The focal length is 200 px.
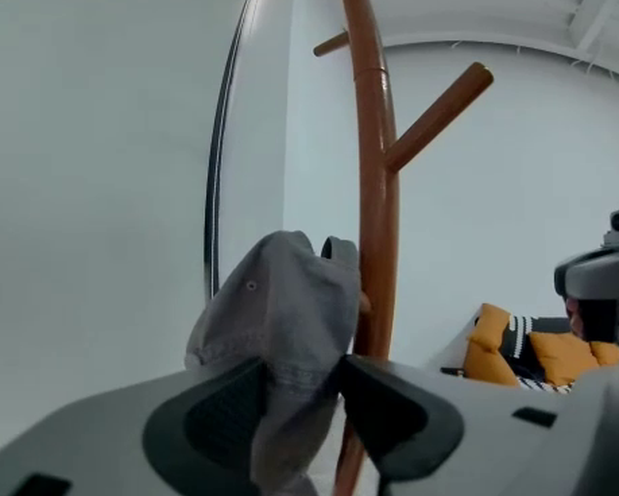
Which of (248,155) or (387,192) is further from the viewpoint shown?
(248,155)

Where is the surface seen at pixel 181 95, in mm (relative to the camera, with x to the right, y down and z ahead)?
(-334, -415, 418)

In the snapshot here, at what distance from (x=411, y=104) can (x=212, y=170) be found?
1428 millimetres

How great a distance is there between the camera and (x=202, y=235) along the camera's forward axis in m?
0.541

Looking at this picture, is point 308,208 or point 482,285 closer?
point 308,208

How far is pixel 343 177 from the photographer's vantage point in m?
0.873

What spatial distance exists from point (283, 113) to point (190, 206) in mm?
343

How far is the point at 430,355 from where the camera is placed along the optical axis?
118.8 cm

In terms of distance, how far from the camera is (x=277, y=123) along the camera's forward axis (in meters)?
0.472

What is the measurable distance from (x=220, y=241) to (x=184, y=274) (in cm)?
14.6

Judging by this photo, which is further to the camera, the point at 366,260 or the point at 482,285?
the point at 482,285

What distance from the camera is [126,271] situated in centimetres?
35.2

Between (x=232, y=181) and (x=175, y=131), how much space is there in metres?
0.203

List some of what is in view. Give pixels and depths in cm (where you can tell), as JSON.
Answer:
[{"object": "grey cap", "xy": [279, 307]}, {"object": "coat stand", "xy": [372, 186], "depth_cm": 14.6}]

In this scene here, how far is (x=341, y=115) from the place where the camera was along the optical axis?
83.1 centimetres

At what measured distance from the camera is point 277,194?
1.596ft

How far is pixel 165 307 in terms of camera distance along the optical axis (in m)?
0.440

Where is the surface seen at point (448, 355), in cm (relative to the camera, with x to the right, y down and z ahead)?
(96.7, 72.3, 114.3)
